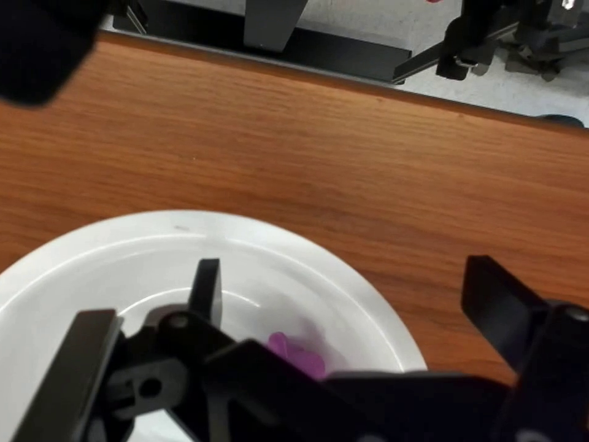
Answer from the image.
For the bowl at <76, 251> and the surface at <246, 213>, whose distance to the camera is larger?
surface at <246, 213>

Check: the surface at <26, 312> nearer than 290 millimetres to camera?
Yes

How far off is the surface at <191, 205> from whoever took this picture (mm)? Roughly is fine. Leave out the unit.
234

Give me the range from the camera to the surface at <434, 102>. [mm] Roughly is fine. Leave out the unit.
244

